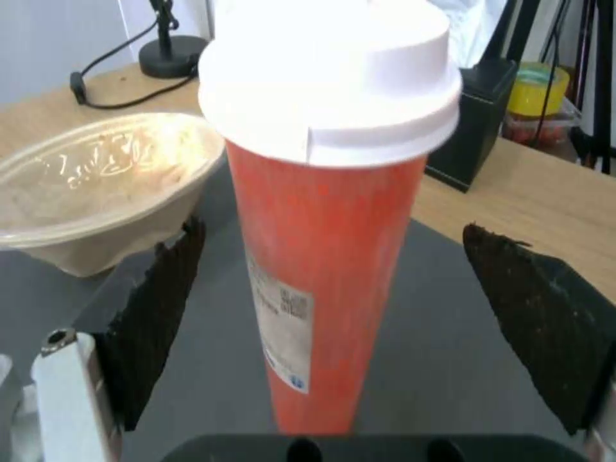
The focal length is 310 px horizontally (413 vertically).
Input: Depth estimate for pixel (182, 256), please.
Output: 10.3 centimetres from the camera.
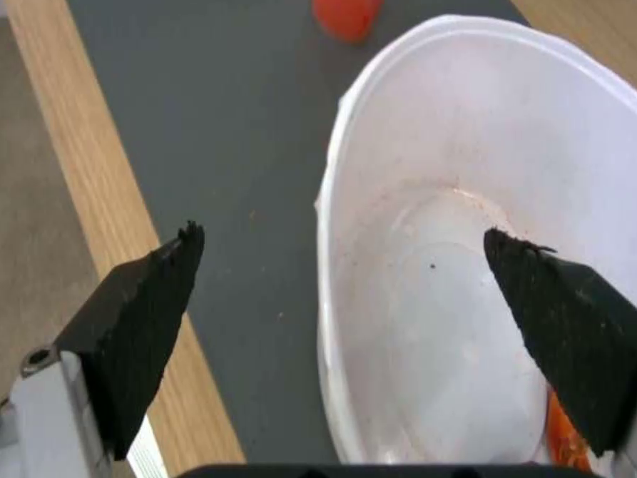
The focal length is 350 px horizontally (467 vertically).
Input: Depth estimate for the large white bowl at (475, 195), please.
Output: 25.1 centimetres from the camera.
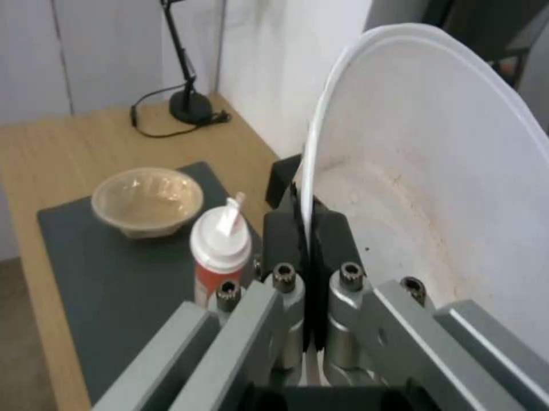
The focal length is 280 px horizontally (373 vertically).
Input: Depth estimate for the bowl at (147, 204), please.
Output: 62.0 centimetres from the camera.
